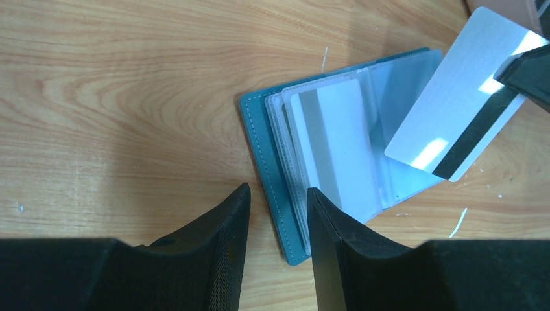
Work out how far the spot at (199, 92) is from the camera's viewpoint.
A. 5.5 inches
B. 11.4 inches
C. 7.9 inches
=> A. 5.5 inches
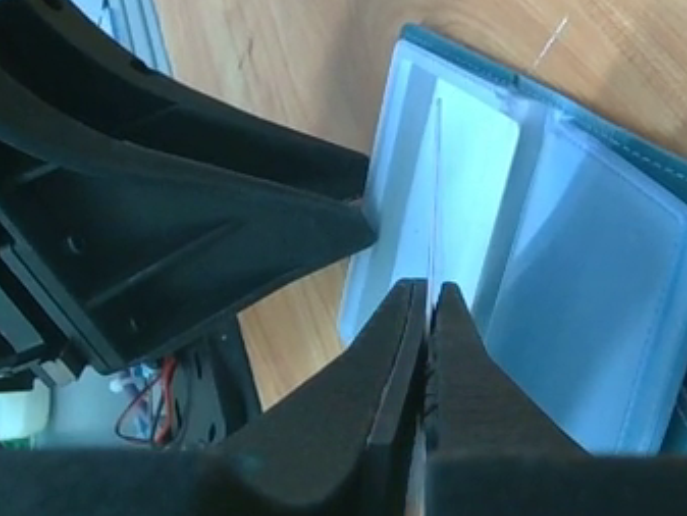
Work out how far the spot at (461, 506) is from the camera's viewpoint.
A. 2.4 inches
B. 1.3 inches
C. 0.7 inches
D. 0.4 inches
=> B. 1.3 inches
